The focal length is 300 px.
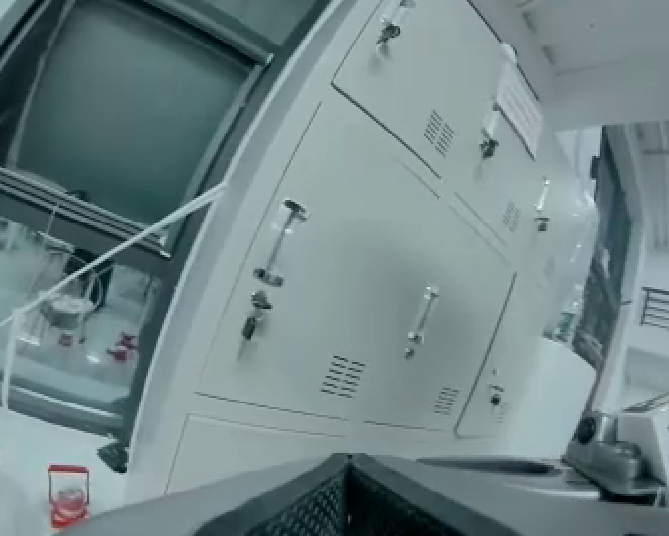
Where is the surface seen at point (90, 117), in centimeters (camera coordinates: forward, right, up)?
(84.7, -85.3, 55.4)

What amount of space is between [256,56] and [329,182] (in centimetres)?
94.2

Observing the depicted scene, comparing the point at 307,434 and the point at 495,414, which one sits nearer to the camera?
the point at 307,434

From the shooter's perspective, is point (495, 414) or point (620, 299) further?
point (620, 299)

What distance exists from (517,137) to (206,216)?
934 millimetres

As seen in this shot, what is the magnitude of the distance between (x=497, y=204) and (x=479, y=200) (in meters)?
0.070

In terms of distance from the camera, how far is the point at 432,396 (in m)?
0.561

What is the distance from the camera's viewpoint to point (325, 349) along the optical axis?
42.8 centimetres

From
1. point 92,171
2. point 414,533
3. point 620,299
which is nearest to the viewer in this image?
point 414,533

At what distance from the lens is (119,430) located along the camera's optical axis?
87.6 centimetres

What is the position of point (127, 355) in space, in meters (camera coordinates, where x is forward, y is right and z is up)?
(1.326, -1.071, -0.424)

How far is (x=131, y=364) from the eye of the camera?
131.8 cm

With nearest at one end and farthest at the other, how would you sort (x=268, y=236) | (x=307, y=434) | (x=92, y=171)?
1. (x=268, y=236)
2. (x=307, y=434)
3. (x=92, y=171)

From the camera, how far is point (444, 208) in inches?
20.75

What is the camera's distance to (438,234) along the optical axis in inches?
20.63

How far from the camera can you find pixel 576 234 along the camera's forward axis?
0.889 meters

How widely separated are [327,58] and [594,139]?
3.071 meters

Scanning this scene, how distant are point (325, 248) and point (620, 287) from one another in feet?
18.519

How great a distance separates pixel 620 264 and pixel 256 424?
5729 millimetres

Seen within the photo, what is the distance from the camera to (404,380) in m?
0.516

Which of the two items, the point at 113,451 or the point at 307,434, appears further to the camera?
the point at 113,451

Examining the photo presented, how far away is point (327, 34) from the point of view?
420 mm

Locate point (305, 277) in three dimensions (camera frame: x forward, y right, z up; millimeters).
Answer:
(405, -39, -13)
